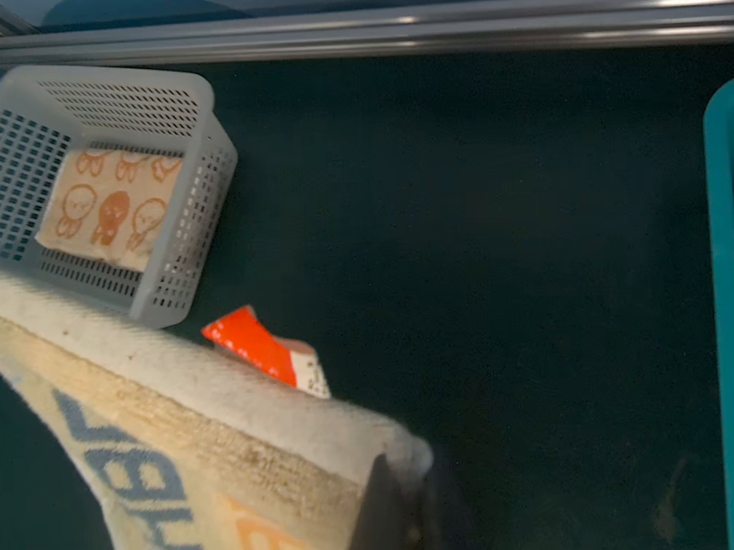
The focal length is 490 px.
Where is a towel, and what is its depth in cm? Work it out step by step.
Location: (114, 188)
Opposite edges: (93, 258), (121, 150)
Size in pixels = sqrt((121 - 93)^2 + (258 - 150)^2) = 112 px
True size ≈ 12.4 cm
Distance from the camera = focal length * true size / size in pixels = 490 * 12.4 / 112 = 54.2 cm
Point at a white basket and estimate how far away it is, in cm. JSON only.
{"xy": [55, 110], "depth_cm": 63.3}
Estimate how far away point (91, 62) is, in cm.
63.8
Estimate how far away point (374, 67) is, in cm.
55.6
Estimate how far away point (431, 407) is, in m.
0.424
